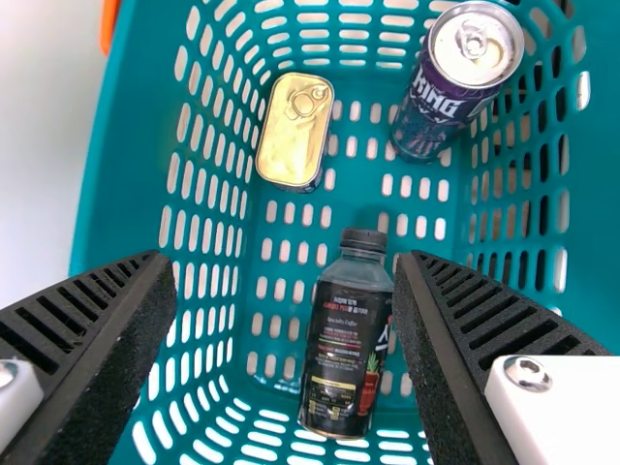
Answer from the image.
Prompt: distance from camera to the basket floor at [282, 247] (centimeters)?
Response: 37.3 centimeters.

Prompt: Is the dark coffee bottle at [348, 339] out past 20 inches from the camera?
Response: No.

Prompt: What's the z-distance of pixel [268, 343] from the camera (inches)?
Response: 14.4 inches.

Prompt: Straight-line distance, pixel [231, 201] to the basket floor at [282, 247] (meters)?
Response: 0.078 meters.

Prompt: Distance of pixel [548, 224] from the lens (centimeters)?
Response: 22.8 centimeters.

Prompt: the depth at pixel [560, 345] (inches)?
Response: 3.0 inches.

